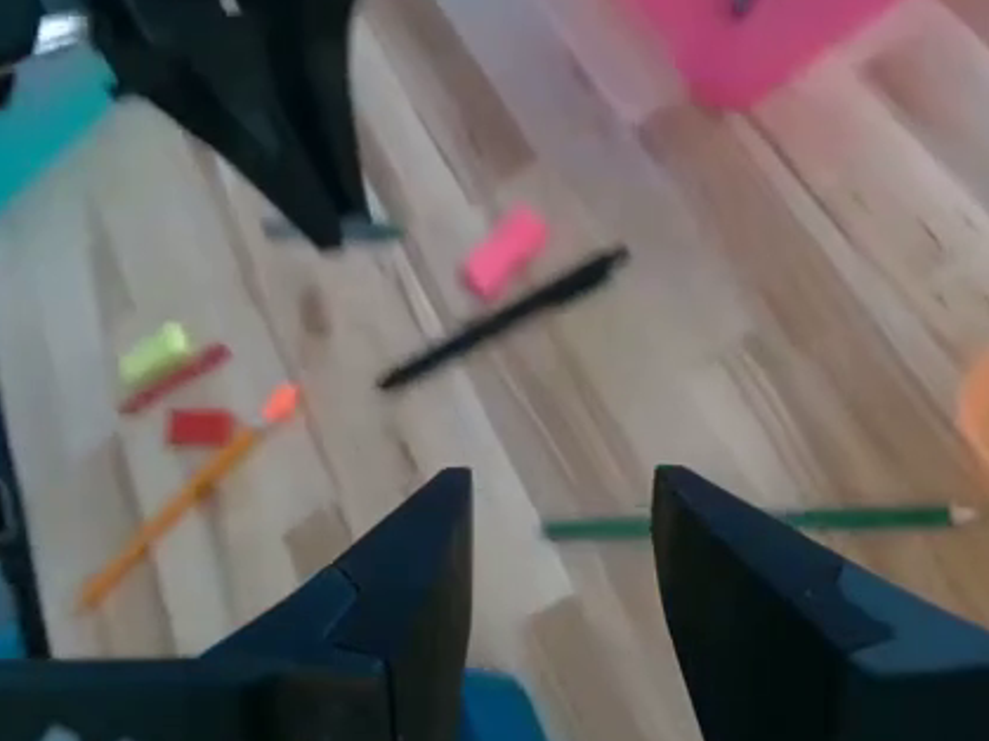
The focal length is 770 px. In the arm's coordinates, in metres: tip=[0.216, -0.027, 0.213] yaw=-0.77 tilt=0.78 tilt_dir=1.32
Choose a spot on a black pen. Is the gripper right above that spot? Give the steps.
Black pen: at (581, 279)
Spot straight below the gripper: (774, 569)
Gap right in the image ~ -0.074 m
Gap up in the image ~ 0.133 m
Image right, in the arm's axes = (cos(yaw), sin(yaw)) = (cos(-0.77), sin(-0.77)) = (0.718, -0.696)
Image up, in the arm's axes = (-sin(yaw), cos(yaw)) = (0.696, 0.718)
Move = gap right * image right + gap up * image up = -0.074 * (0.718, -0.696) + 0.133 * (0.696, 0.718) = (0.039, 0.147) m
Target = tip + move = (0.216, -0.027) + (0.039, 0.147) = (0.255, 0.120) m
Length of the move = sqrt(0.039**2 + 0.147**2) = 0.152 m
Lined up (within 0.02 m)? 0.152 >= 0.02, so no
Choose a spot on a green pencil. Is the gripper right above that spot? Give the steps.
Green pencil: at (912, 517)
Spot straight below the gripper: (774, 569)
Gap right in the image ~ 0.051 m
Gap up in the image ~ 0.018 m
Image right, in the arm's axes = (cos(yaw), sin(yaw)) = (cos(-0.77), sin(-0.77)) = (0.718, -0.696)
Image up, in the arm's axes = (-sin(yaw), cos(yaw)) = (0.696, 0.718)
Move = gap right * image right + gap up * image up = 0.051 * (0.718, -0.696) + 0.018 * (0.696, 0.718) = (0.049, -0.023) m
Target = tip + move = (0.216, -0.027) + (0.049, -0.023) = (0.265, -0.050) m
Length of the move = sqrt(0.049**2 + (-0.023)**2) = 0.054 m
Lined up (within 0.02 m)? 0.054 >= 0.02, so no
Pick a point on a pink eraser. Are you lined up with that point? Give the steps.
Pink eraser: at (518, 239)
Spot straight below the gripper: (774, 569)
Gap right in the image ~ -0.105 m
Gap up in the image ~ 0.160 m
Image right, in the arm's axes = (cos(yaw), sin(yaw)) = (cos(-0.77), sin(-0.77)) = (0.718, -0.696)
Image up, in the arm's axes = (-sin(yaw), cos(yaw)) = (0.696, 0.718)
Move = gap right * image right + gap up * image up = -0.105 * (0.718, -0.696) + 0.160 * (0.696, 0.718) = (0.036, 0.188) m
Target = tip + move = (0.216, -0.027) + (0.036, 0.188) = (0.252, 0.161) m
Length of the move = sqrt(0.036**2 + 0.188**2) = 0.191 m
Lined up (within 0.02 m)? 0.191 >= 0.02, so no
